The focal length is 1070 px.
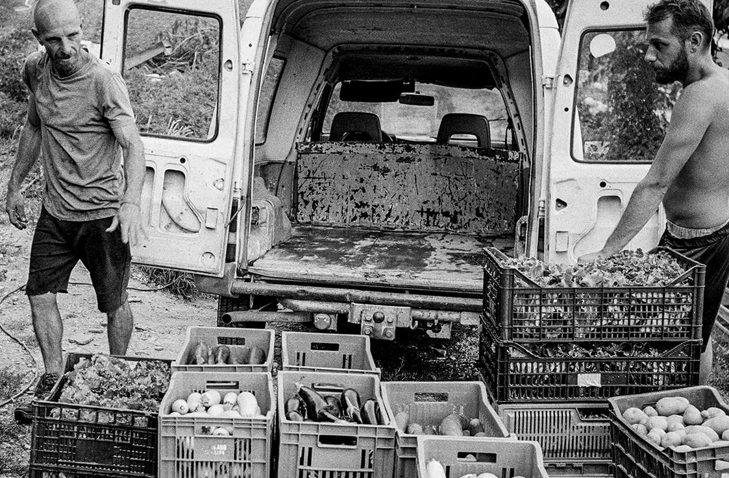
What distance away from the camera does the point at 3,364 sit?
6827mm

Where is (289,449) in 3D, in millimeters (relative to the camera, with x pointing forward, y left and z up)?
(4159, 292, -826)

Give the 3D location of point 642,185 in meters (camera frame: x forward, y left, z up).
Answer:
(5.14, -1.30, 0.25)

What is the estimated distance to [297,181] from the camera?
8378 millimetres

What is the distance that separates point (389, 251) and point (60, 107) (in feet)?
9.16

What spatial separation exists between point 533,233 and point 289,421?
2407mm

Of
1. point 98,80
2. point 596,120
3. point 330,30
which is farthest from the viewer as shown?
point 596,120

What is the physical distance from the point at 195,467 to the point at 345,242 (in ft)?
12.4

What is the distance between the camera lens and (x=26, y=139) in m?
5.72

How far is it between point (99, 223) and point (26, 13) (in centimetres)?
1804

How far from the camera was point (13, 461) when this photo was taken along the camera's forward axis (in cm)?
542

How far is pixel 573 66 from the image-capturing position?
596 cm

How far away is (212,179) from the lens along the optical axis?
600 centimetres

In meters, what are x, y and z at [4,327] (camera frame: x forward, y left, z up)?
(7.48, 2.57, -0.63)

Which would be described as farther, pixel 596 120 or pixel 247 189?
pixel 596 120

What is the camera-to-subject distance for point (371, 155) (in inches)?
330

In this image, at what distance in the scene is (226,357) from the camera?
5115mm

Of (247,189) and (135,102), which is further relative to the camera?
(135,102)

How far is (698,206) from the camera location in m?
5.40

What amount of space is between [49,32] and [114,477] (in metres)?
2.19

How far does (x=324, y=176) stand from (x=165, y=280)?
1.75m

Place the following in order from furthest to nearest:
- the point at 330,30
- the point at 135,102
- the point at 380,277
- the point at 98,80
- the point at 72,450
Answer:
the point at 135,102 > the point at 330,30 > the point at 380,277 > the point at 98,80 > the point at 72,450
